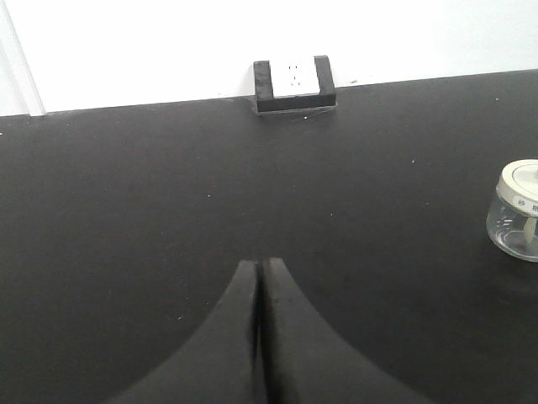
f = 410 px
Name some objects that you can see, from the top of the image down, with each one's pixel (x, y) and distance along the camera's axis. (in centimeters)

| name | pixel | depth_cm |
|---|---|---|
| white power outlet | [298, 77] | 77.4 |
| clear jar with white lid | [512, 219] | 40.6 |

